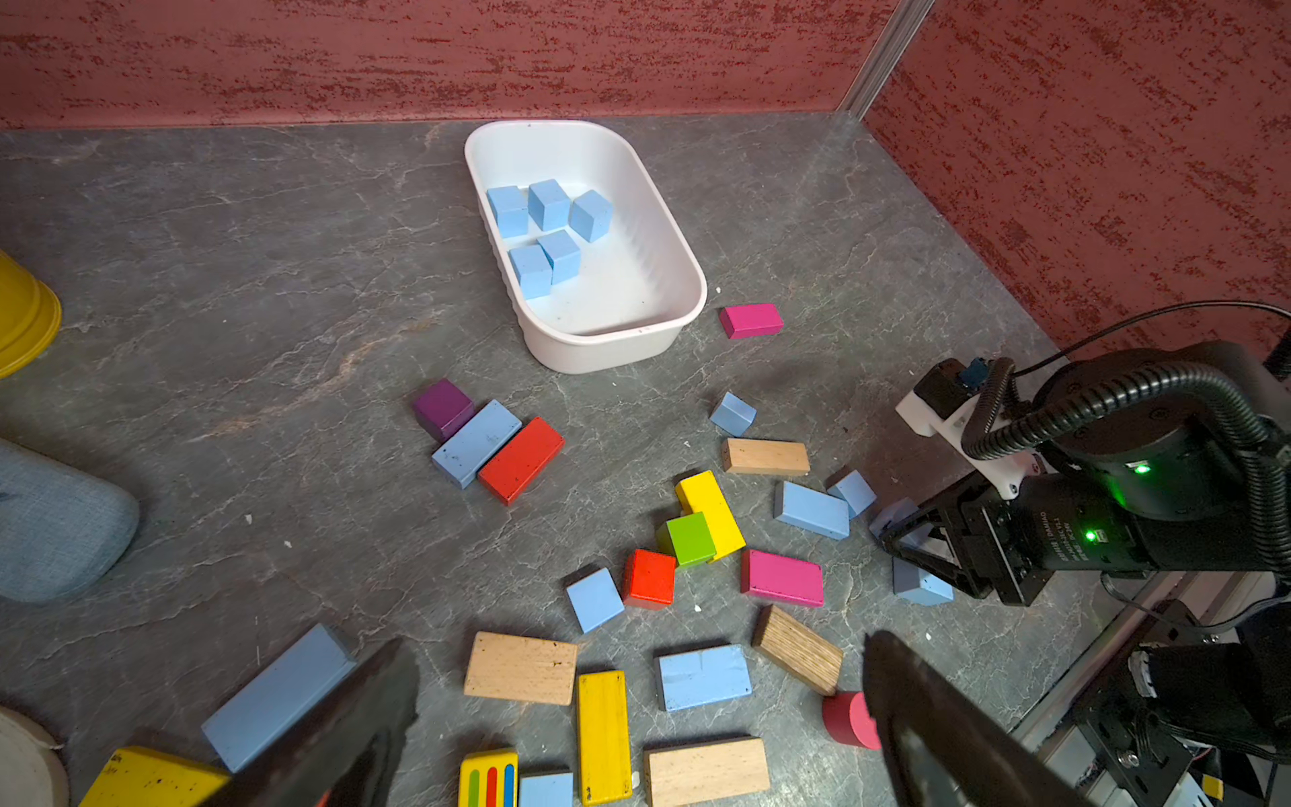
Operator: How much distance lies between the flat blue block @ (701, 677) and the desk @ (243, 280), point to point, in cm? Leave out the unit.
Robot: 44.0
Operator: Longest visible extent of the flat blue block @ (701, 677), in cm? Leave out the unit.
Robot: 5.9
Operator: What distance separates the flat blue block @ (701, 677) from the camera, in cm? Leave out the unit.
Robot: 29.3
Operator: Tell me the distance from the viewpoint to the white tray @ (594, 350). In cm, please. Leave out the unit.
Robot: 34.5
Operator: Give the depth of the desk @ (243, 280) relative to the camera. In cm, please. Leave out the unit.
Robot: 35.6
